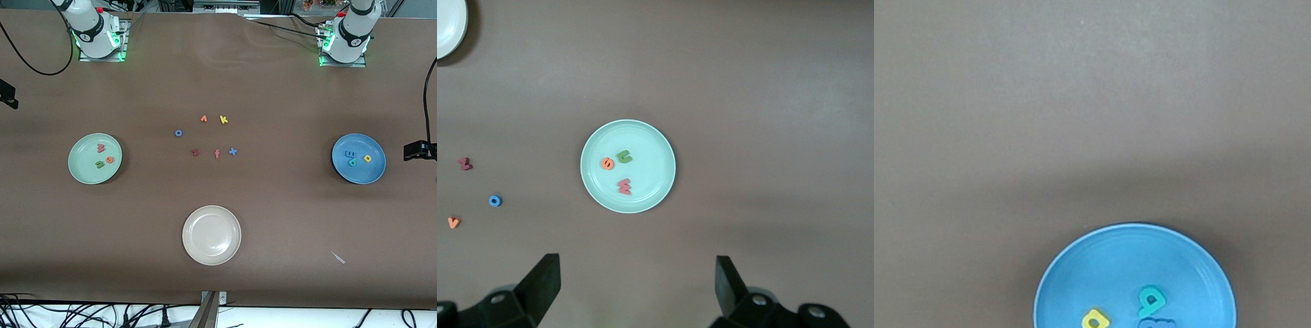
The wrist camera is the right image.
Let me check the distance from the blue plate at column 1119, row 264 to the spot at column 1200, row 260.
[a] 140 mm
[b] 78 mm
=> b
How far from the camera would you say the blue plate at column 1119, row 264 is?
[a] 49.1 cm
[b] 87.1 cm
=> a
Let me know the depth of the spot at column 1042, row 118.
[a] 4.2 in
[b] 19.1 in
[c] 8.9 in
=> b
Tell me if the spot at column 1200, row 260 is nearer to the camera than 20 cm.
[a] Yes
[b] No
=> b
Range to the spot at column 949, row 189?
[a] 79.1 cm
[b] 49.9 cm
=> b
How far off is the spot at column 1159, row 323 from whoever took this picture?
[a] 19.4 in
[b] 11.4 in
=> a
